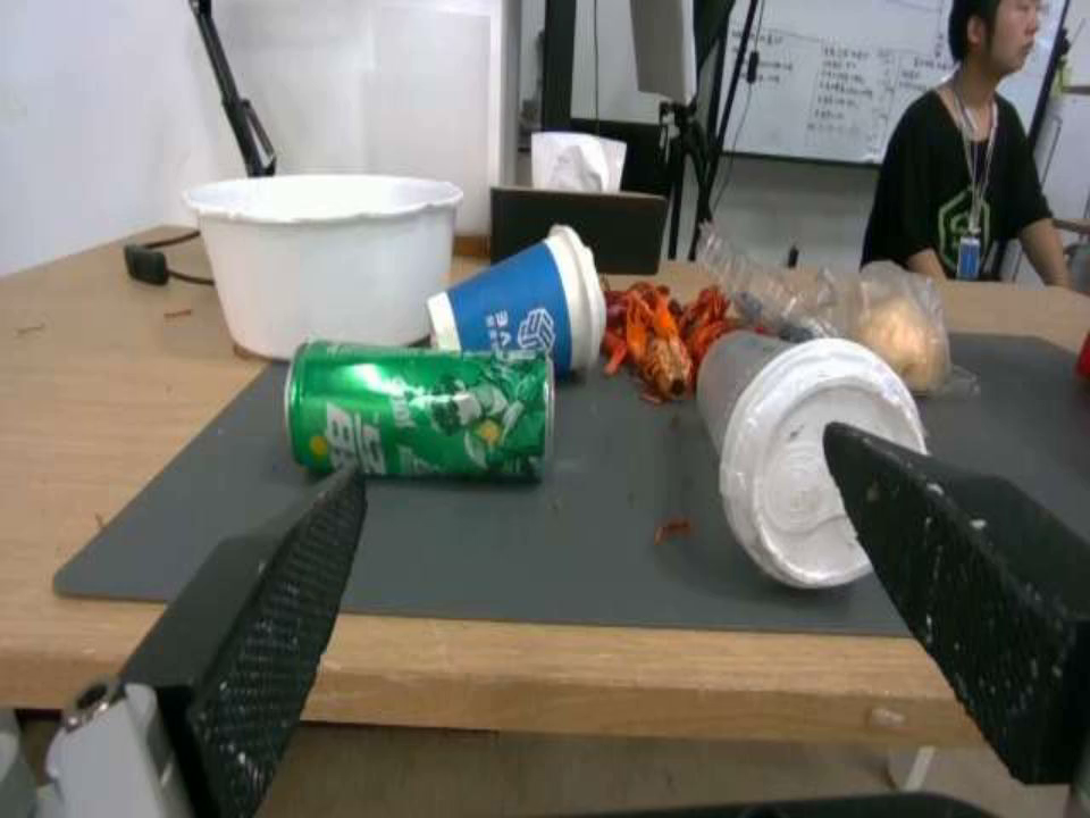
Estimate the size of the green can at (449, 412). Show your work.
True size ≈ 14.1 cm
Opposite edges: (285, 405), (552, 418)
Size in the image = √((552 − 285)² + (418 − 405)²) = 267 px
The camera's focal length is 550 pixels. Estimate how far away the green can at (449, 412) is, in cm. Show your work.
Distance from the camera = focal length × true size / size in the image = 550 × 14.1 / 267 = 29.0 cm
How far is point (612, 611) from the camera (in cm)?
24.1
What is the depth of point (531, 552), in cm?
27.1
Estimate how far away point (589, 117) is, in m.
2.584
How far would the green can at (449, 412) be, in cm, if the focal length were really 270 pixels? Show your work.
Distance from the camera = focal length × true size / size in the image = 270 × 14.1 / 267 = 14.3 cm
